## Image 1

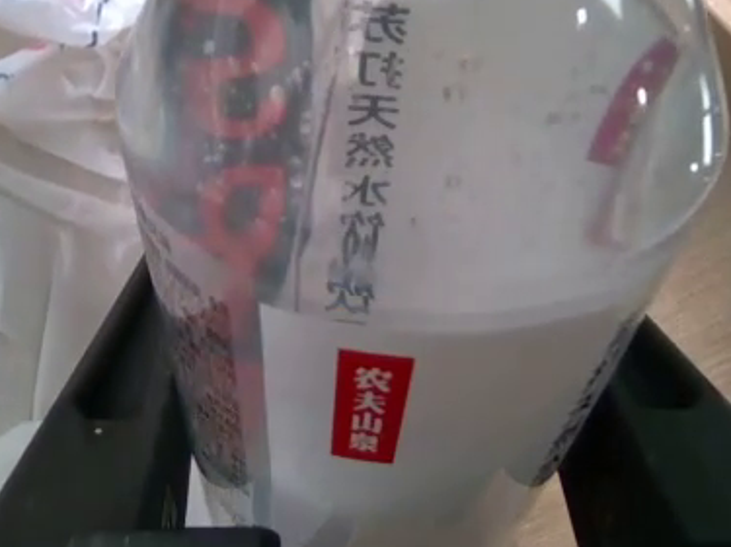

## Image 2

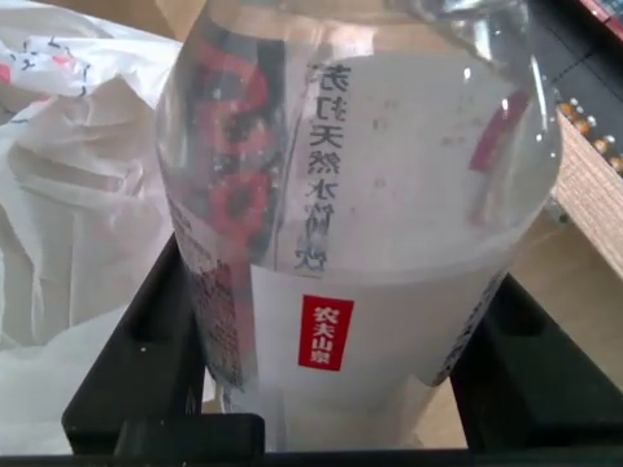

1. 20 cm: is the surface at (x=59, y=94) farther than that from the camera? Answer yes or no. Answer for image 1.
Yes.
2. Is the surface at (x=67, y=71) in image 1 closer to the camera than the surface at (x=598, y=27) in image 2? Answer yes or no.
Yes.
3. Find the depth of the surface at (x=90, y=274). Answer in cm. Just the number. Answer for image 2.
26.5
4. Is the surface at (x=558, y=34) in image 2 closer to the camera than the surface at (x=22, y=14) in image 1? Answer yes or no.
No.
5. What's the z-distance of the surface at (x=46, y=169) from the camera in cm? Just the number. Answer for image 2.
28.5
